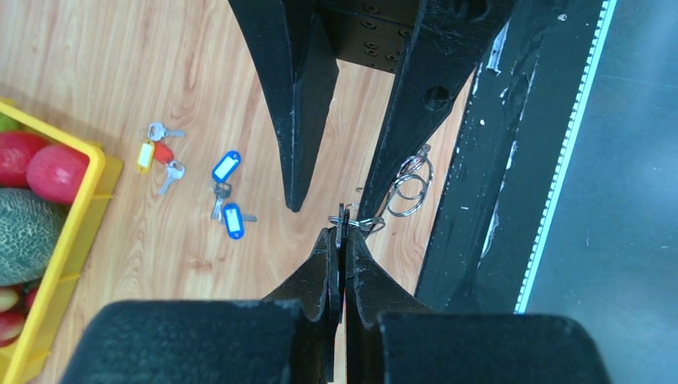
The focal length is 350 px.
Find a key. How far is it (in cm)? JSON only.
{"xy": [158, 131], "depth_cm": 46.8}
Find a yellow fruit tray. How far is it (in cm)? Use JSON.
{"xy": [24, 355], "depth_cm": 44.3}
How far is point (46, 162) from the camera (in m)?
0.412
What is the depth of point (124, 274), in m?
0.486
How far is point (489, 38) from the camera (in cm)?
8.9
